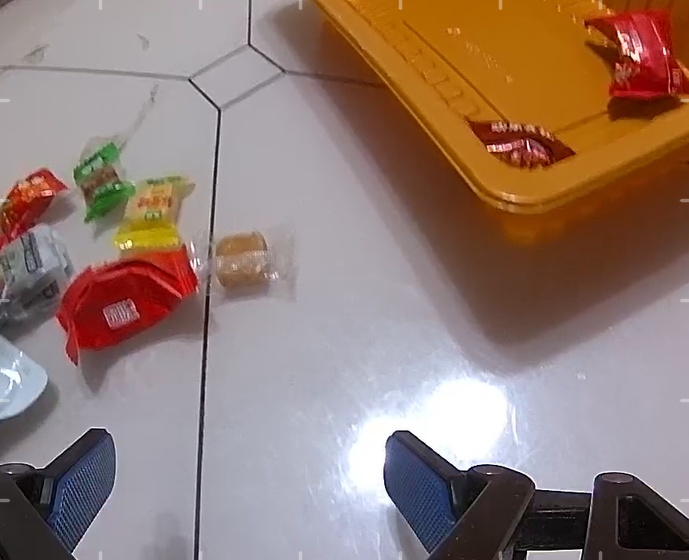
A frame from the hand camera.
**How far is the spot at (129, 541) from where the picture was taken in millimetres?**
It's about 192 mm away.

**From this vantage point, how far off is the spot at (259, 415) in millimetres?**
About 214 mm.

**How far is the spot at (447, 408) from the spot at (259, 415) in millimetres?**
Best guess: 69 mm.

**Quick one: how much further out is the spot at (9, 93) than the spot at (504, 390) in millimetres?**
178 mm behind.

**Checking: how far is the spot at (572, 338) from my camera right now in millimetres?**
211 mm.

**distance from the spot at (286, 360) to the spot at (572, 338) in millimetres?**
Around 111 mm.

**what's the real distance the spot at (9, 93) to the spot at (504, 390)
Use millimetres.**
Somewhere around 404 mm.

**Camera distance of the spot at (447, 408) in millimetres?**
205 mm, roughly.

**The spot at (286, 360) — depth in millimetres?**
Approximately 225 mm.

